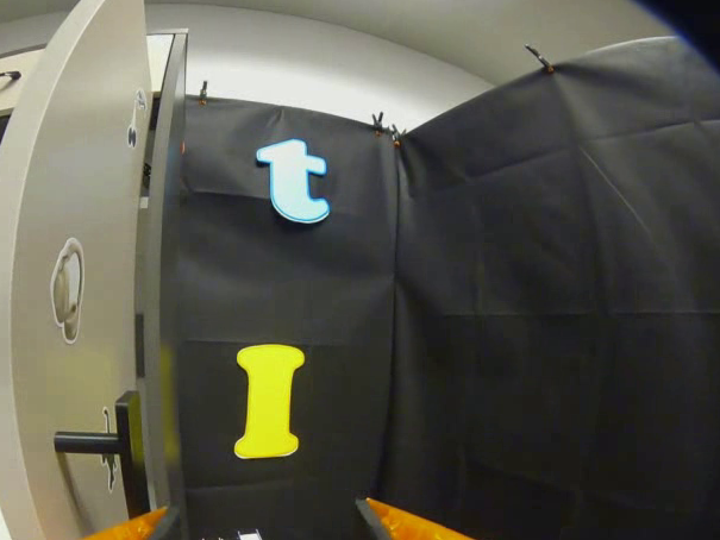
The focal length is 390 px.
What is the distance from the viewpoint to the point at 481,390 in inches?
30.57

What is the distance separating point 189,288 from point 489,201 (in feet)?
2.408

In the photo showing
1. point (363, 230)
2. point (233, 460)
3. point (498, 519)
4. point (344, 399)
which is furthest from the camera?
point (363, 230)

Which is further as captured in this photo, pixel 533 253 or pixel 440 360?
pixel 440 360

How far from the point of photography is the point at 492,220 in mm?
847

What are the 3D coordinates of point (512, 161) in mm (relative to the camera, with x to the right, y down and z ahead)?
(365, -294, 811)

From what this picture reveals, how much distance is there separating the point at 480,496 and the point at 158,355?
2.516 ft

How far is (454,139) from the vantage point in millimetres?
967

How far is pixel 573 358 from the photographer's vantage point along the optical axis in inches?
24.71

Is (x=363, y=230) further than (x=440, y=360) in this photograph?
Yes

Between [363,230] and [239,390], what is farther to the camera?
[363,230]

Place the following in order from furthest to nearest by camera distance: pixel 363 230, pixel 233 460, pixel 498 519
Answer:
pixel 363 230
pixel 233 460
pixel 498 519

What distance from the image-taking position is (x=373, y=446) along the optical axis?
3.072 feet

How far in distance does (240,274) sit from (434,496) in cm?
78.6

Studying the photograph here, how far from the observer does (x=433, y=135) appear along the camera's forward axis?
1.031m

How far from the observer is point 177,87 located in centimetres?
38.5

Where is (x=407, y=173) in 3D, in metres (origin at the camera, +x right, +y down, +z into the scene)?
(0.153, -0.329, 1.109)

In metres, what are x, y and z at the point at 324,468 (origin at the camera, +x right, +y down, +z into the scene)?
(-0.068, 0.577, 0.863)

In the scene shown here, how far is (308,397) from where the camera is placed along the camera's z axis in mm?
881

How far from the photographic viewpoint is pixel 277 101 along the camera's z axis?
3.519 feet

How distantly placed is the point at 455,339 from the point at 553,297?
275mm

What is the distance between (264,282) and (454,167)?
598mm

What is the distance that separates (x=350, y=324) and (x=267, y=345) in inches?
8.97
